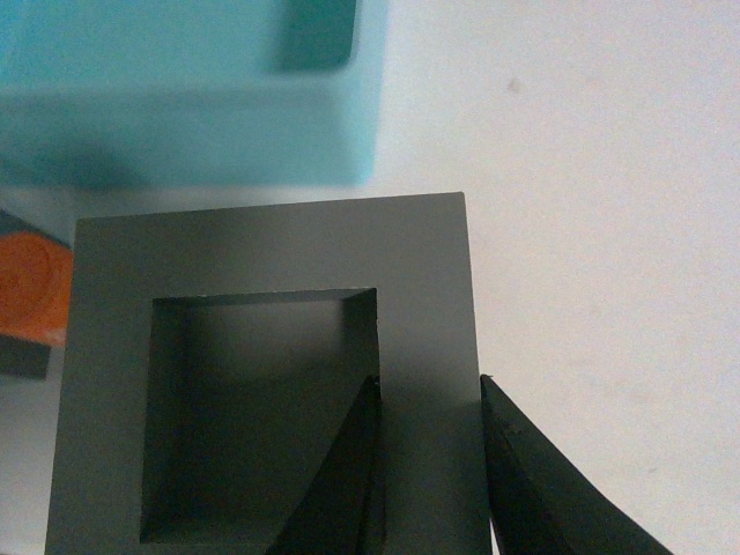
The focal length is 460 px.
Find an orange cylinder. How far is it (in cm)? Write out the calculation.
Pixel: (35, 265)
Opposite edges: (36, 235), (36, 341)
Apparent size = 341 − 235 = 106 px
True size ≈ 5.5 cm
Depth = focal length × true size / apparent size = 460 × 5.5 / 106 = 23.9 cm
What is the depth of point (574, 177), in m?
0.298
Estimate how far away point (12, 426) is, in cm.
28.4
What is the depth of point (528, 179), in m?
0.301
